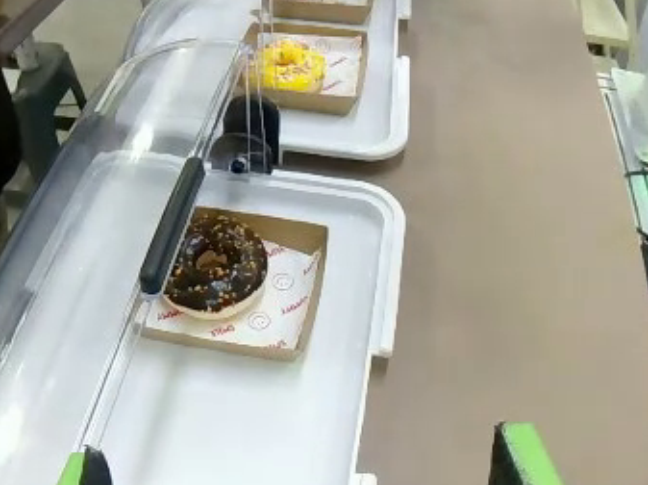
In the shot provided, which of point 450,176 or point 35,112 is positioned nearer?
point 450,176

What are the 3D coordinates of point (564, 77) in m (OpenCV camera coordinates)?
(0.308, -0.206, 0.835)

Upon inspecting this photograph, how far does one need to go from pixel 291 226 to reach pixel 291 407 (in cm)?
16.1

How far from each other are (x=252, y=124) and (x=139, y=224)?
0.814 ft

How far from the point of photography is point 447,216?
25.77 inches

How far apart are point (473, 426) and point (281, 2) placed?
0.57 metres

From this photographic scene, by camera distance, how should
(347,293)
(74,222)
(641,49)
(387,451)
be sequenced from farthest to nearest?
(641,49), (347,293), (387,451), (74,222)

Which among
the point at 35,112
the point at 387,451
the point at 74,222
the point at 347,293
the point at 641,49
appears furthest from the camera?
the point at 641,49

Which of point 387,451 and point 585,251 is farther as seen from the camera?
point 585,251

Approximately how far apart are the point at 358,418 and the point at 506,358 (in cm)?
14.5

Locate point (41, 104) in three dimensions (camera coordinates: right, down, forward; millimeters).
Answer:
(-662, -328, 1530)

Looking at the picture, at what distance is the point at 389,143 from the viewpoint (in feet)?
2.23

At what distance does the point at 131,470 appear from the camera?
0.46 m

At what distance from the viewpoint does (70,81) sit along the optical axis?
64.52 inches

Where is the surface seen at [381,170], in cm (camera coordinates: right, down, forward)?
(5.8, -7.1, 68.9)

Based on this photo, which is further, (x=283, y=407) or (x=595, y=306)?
(x=595, y=306)

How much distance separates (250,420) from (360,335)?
0.371 ft

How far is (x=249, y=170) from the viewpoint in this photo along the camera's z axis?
62.4cm

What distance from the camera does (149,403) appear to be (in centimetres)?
49.9

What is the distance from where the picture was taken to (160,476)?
0.46 meters

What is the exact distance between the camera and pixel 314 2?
836mm

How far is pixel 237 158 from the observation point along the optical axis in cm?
61.6

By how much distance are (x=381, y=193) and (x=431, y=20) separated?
374mm
